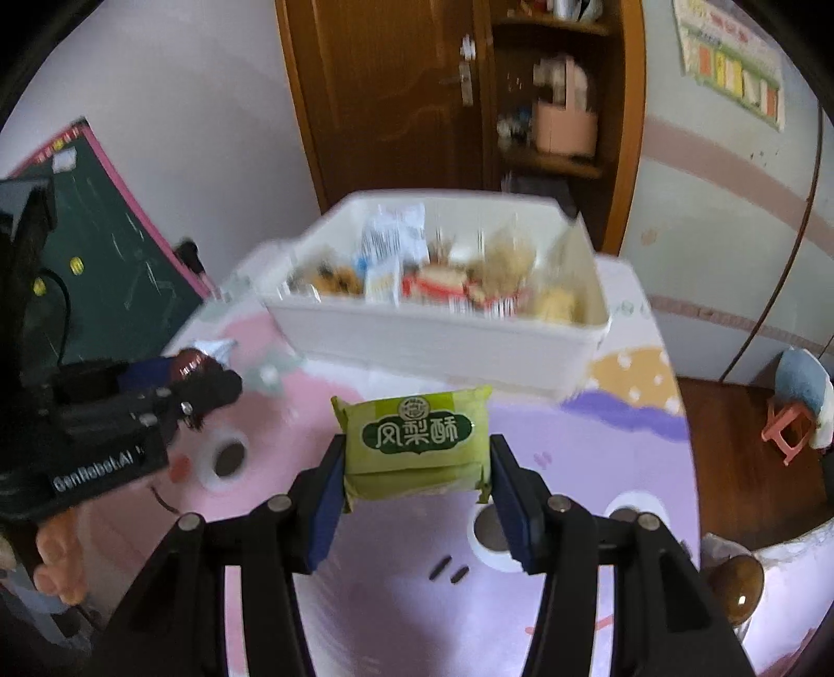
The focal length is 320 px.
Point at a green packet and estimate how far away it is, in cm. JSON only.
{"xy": [409, 445], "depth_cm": 10.6}
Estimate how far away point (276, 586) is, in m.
0.046
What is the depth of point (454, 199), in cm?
38.5
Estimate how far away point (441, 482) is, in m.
0.102
